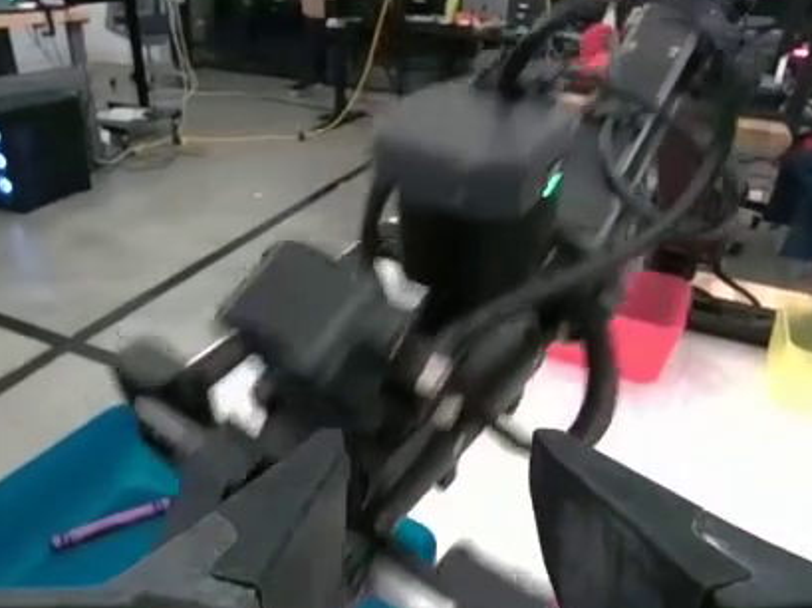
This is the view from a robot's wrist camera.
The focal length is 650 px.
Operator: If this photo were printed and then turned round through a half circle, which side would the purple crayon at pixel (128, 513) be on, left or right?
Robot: Right.
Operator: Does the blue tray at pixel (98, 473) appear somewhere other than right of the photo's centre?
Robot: Yes.
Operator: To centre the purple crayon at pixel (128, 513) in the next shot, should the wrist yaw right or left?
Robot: Left.
